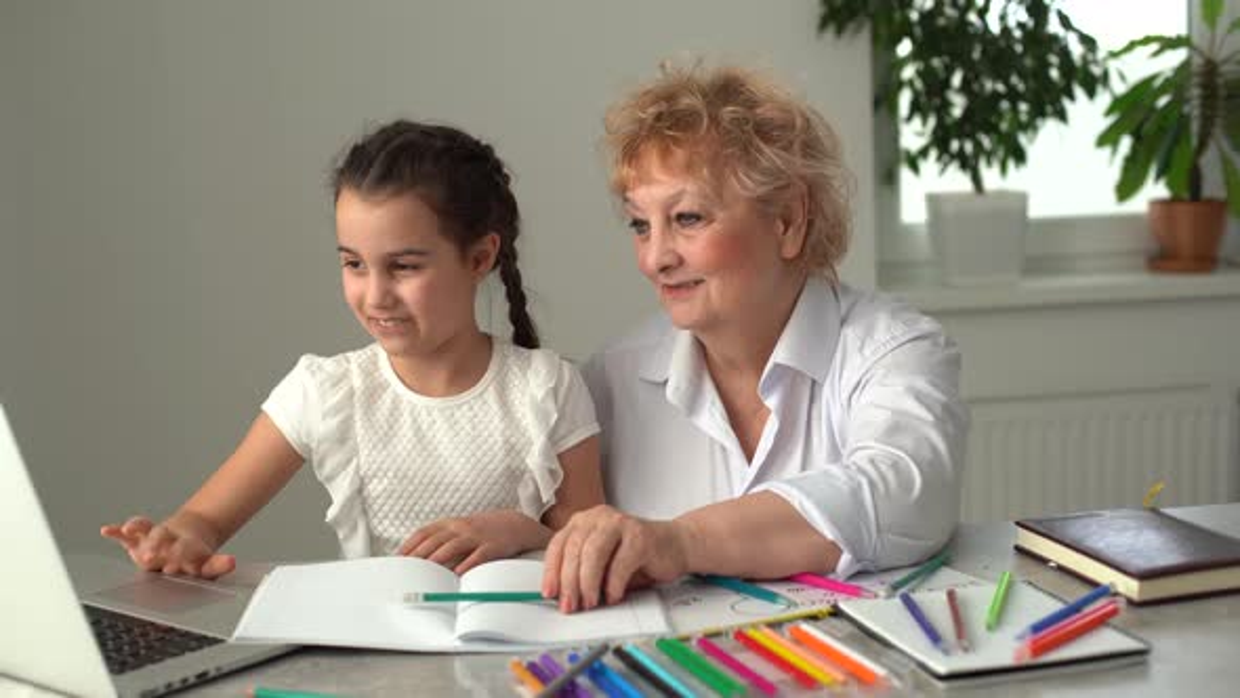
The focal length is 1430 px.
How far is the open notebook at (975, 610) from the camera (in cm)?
113.9
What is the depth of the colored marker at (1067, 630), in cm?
113.0
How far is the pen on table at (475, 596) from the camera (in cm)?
121.7
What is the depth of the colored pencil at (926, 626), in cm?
115.9
